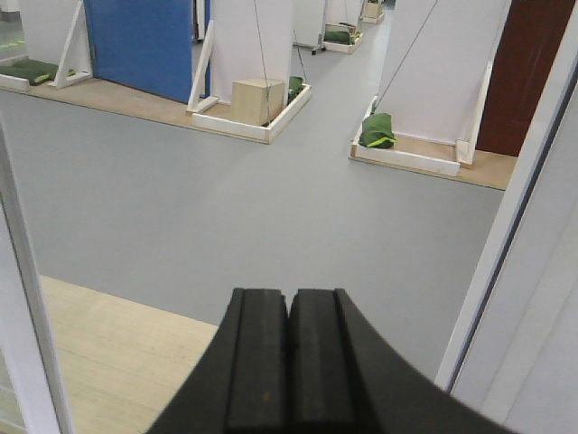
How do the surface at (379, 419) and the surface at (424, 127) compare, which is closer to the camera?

surface at (379, 419)

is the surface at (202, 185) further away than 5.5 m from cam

No.

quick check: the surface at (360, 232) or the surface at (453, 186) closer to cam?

surface at (360, 232)

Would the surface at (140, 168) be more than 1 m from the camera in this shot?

Yes.

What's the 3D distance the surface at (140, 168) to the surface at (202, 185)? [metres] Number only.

0.38

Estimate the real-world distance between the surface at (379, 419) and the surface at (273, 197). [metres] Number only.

2.21

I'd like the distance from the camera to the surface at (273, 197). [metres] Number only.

2.27

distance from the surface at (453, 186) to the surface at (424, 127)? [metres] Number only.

0.72

